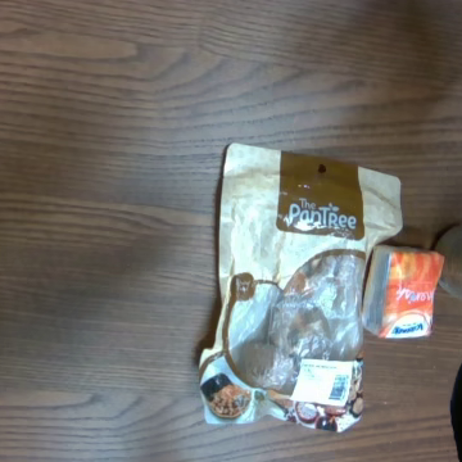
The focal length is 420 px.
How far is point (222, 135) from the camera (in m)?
0.332
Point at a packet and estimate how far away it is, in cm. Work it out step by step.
Pixel: (309, 207)
Edge pixels: (285, 419), (317, 156)
Size in pixels = sqrt((317 - 285)^2 + (419 - 156)^2) = 265 px
Actual size: about 21.4 cm
Distance from the camera = focal length * actual size / size in pixels = 420 * 21.4 / 265 = 33.9 cm
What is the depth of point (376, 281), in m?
0.340
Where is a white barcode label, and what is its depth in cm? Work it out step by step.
Pixel: (324, 380)
Edge pixels: (319, 404), (324, 360)
Size in pixels = sqrt((324 - 319)^2 + (404 - 360)^2) = 44 px
Actual size: about 3.6 cm
Distance from the camera = focal length * actual size / size in pixels = 420 * 3.6 / 44 = 34.4 cm
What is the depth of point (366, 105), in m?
0.342
